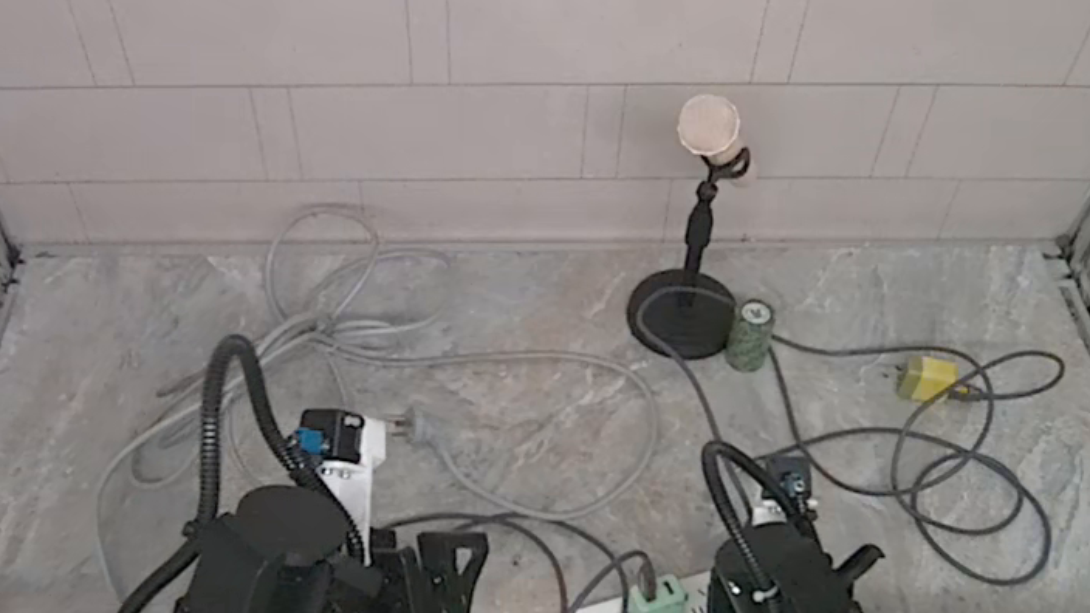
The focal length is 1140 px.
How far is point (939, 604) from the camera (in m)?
0.955
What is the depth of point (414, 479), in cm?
102.9
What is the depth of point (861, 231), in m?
1.240
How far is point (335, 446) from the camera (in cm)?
65.1
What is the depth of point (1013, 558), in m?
0.981
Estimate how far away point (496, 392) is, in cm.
109.4
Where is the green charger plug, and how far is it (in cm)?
(666, 610), 87.3 cm
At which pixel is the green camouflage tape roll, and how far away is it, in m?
(750, 332), 1.070 m
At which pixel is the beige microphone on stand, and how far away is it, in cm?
(682, 311), 114.0 cm
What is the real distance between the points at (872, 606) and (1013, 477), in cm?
19.7
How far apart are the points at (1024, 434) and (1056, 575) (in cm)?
14.7
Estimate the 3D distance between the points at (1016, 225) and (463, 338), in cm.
62.0
